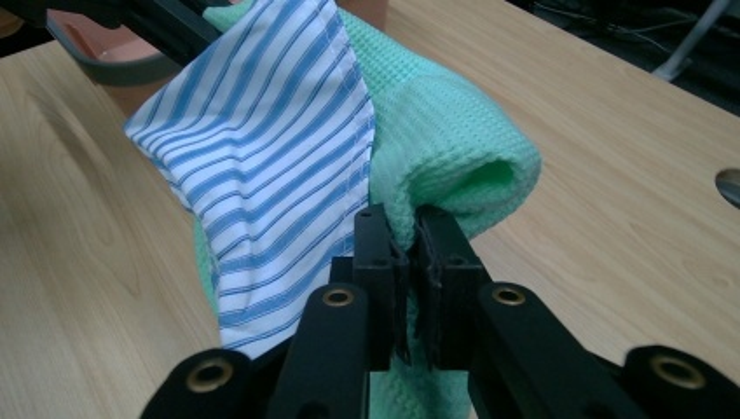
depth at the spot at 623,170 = 12.1 inches
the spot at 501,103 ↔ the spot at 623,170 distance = 4.5 inches
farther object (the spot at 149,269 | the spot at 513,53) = the spot at 513,53
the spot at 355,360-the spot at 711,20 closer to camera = the spot at 355,360
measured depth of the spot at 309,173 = 5.2 inches
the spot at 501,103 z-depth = 13.8 inches
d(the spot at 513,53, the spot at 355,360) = 16.4 inches
